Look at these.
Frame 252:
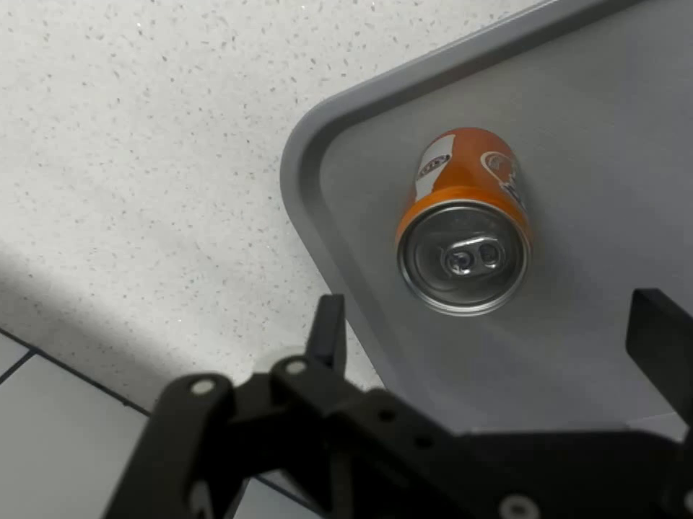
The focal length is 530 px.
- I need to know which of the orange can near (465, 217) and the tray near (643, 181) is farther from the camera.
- The tray is deeper.
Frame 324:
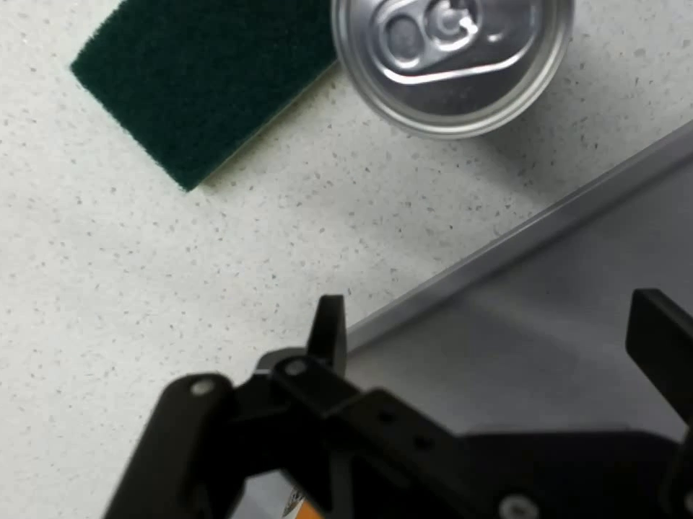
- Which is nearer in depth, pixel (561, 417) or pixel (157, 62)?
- Pixel (157, 62) is closer to the camera.
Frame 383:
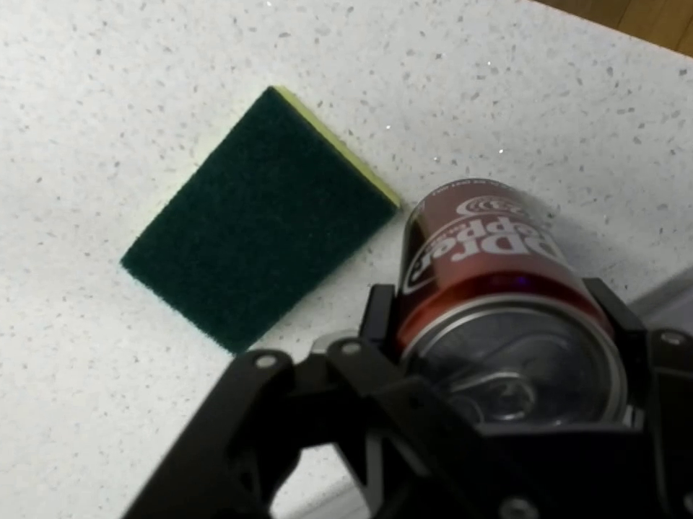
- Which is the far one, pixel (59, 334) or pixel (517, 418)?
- Pixel (59, 334), I'd say.
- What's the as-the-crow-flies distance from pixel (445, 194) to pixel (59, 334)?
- Somewhere around 8.6 inches.
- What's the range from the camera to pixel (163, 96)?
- About 8.9 inches from the camera.
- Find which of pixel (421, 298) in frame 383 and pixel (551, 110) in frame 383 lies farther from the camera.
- Pixel (551, 110) in frame 383 is farther.
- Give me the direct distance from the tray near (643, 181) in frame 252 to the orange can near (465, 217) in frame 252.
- About 5.6 inches, straight-line.
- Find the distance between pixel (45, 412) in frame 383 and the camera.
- Somewhere near 12.5 inches.
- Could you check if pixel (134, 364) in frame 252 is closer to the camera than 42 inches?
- yes
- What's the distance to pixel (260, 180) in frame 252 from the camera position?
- The camera is 13.1 inches from pixel (260, 180) in frame 252.
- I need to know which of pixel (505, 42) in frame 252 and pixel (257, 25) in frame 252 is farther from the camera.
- That's pixel (257, 25) in frame 252.
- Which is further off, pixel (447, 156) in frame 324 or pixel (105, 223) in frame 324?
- Pixel (105, 223) in frame 324, by depth.
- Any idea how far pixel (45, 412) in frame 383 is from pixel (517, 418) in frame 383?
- Straight line: 11.3 inches.
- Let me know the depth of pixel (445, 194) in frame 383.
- Estimated at 7.8 inches.
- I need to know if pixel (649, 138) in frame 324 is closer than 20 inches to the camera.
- yes
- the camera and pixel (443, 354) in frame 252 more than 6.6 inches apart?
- yes
